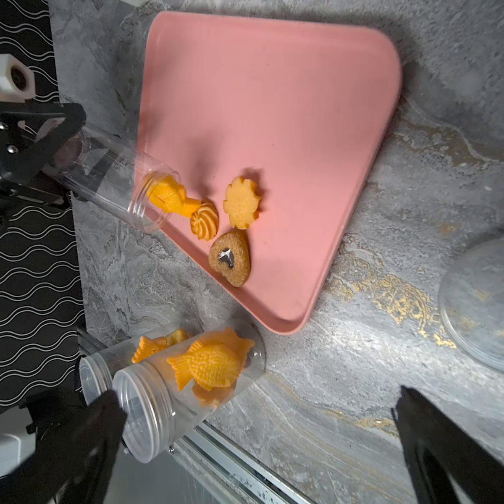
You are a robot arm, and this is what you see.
Prompt: Of two statements, 'the orange fish-shaped cookie is left of the centre' and 'the orange fish-shaped cookie is right of the centre', which is false, the first or the second?
Response: The second

Prompt: If a marble started at the orange fish-shaped cookie and rolled straight toward the left edge of the photo, would it cross the photo's centre line?
Response: No

Prompt: Which word, right or left, makes 'the swirl is not to the ___ of the gripper' true from the camera's view?
Response: Right

Prompt: With respect to the swirl, does a rightward slide of the gripper in the camera image move it away from it or toward it?
Response: Away from it

